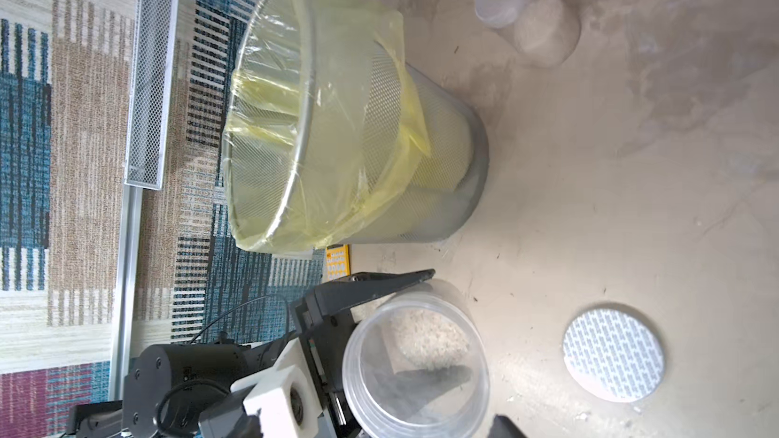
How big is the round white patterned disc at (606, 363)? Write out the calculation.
Real size ≈ 8.5 cm
Edge pixels: (586, 390), (640, 321)
Size in the image = sqrt((640 - 586)^2 + (390 - 321)^2) = 88 px
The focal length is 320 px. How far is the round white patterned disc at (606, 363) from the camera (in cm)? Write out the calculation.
Depth = focal length * real size / size in the image = 320 * 8.5 / 88 = 30.9 cm
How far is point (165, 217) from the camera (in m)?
0.647
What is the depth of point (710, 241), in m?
0.267
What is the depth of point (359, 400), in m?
0.148
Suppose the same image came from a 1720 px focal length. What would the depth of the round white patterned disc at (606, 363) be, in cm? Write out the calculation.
Depth = focal length * real size / size in the image = 1720 * 8.5 / 88 = 166.1 cm
